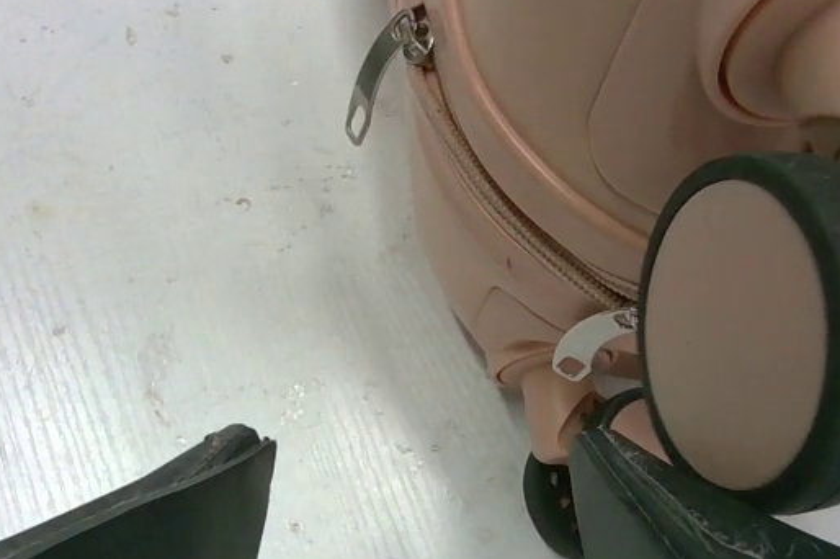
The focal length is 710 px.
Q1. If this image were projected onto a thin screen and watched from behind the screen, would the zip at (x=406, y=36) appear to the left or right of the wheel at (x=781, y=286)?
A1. Right.

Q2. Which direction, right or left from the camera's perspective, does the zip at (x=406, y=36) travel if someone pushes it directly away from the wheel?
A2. Left.

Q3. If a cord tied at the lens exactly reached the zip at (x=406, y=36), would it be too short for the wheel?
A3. No.

